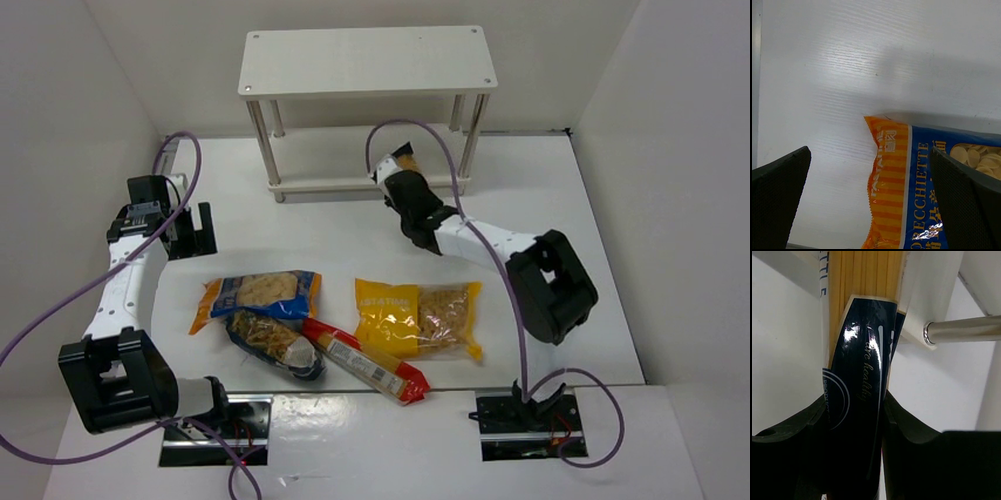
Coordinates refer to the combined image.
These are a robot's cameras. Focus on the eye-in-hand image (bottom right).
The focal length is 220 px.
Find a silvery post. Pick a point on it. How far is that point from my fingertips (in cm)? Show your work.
Where the fingertips would meet: at (858, 392), depth ~ 14.9 cm
Silvery post: at (984, 328), depth ~ 21.2 cm
Ahead = object depth - fingertip depth = 21.2 - 14.9 = 6.3 cm
Right of the fingertips ~ 12.1 cm
Down from the fingertips ~ -5.4 cm
Straight-line distance = sqrt(ahead**2 + right**2 + down**2) = sqrt(6.3**2 + 12.1**2 + (-5.4)**2) = 14.7 cm
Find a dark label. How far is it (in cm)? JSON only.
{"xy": [861, 394], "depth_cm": 10.0}
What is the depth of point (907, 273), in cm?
23.3
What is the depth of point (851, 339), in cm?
9.8
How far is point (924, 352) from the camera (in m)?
0.372
